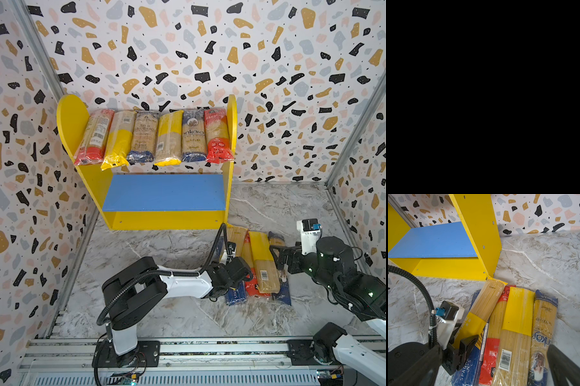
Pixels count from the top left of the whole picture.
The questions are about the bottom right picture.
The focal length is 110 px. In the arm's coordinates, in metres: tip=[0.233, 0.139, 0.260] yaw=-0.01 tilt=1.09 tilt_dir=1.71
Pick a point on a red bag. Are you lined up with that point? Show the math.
Red bag: at (493, 350)
Spot straight below the gripper: (517, 361)
Error right in the picture ≈ -0.062 m
Error up in the picture ≈ 0.025 m
Picture right, in the arm's axes = (cos(yaw), sin(yaw)) = (cos(-0.01), sin(-0.01)) = (1.000, -0.010)
Picture up, in the arm's axes = (-sin(yaw), cos(yaw)) = (0.010, 1.000)
Move = error right · picture right + error up · picture up = -0.062 · (1.000, -0.010) + 0.025 · (0.010, 1.000) = (-0.062, 0.026) m
Goal = tip + move = (0.233, 0.139) + (-0.062, 0.026) = (0.171, 0.165) m
Length of the move = √((-0.062)² + 0.026²) = 0.067 m
Lined up (within 0.02 m)? 0.067 ≥ 0.02, so no
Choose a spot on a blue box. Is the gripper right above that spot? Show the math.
Blue box: at (470, 367)
Spot straight below the gripper: (517, 361)
Error right in the picture ≈ -0.126 m
Error up in the picture ≈ -0.008 m
Picture right, in the arm's axes = (cos(yaw), sin(yaw)) = (cos(-0.01), sin(-0.01)) = (1.000, -0.010)
Picture up, in the arm's axes = (-sin(yaw), cos(yaw)) = (0.010, 1.000)
Move = error right · picture right + error up · picture up = -0.126 · (1.000, -0.010) + (-0.008) · (0.010, 1.000) = (-0.126, -0.007) m
Goal = tip + move = (0.233, 0.139) + (-0.126, -0.007) = (0.107, 0.132) m
Length of the move = √((-0.126)² + (-0.007)²) = 0.126 m
Lined up (within 0.02 m)? 0.126 ≥ 0.02, so no
